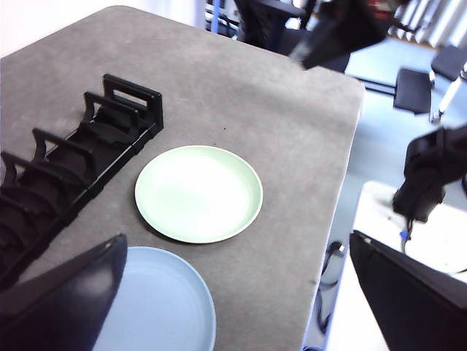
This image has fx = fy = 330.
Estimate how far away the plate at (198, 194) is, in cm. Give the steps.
Actual span ≈ 20.1 cm
Edge pixels: (135, 194), (262, 194)
Span in the image = 262 − 135 = 127 px
Distance = focal length × actual span ÷ span in the image = 330 × 20.1 ÷ 127 = 52.2 cm
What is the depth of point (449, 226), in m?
0.56
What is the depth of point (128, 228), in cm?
48.9
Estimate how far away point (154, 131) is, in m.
0.62
